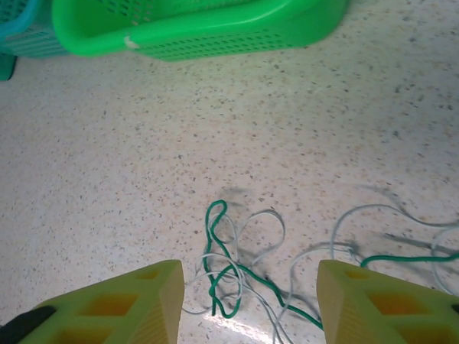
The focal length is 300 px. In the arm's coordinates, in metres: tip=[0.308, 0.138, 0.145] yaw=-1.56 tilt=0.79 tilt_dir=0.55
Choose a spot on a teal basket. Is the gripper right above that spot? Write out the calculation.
Teal basket: at (19, 21)
Where the gripper would land: (338, 245)
Offset right in the image: about -0.235 m
Offset up in the image: about 0.190 m
Image right, in the arm's axes = (cos(yaw), sin(yaw)) = (cos(-1.56), sin(-1.56)) = (0.011, -1.000)
Image up, in the arm's axes = (-sin(yaw), cos(yaw)) = (1.000, 0.011)
Move = offset right * image right + offset up * image up = -0.235 * (0.011, -1.000) + 0.190 * (1.000, 0.011) = (0.187, 0.237) m
Target = tip + move = (0.308, 0.138) + (0.187, 0.237) = (0.495, 0.375) m
Length of the move = sqrt(0.187^2 + 0.237^2) = 0.302 m
Lined up (within 0.02 m)? 0.302 >= 0.02, so no
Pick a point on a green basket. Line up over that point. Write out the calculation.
Green basket: at (133, 7)
Where the gripper would land: (338, 245)
Offset right in the image: about -0.180 m
Offset up in the image: about 0.234 m
Image right, in the arm's axes = (cos(yaw), sin(yaw)) = (cos(-1.56), sin(-1.56)) = (0.011, -1.000)
Image up, in the arm's axes = (-sin(yaw), cos(yaw)) = (1.000, 0.011)
Move = offset right * image right + offset up * image up = -0.180 * (0.011, -1.000) + 0.234 * (1.000, 0.011) = (0.232, 0.183) m
Target = tip + move = (0.308, 0.138) + (0.232, 0.183) = (0.540, 0.321) m
Length of the move = sqrt(0.232^2 + 0.183^2) = 0.295 m
Lined up before the move (within 0.02 m)? 0.295 >= 0.02, so no
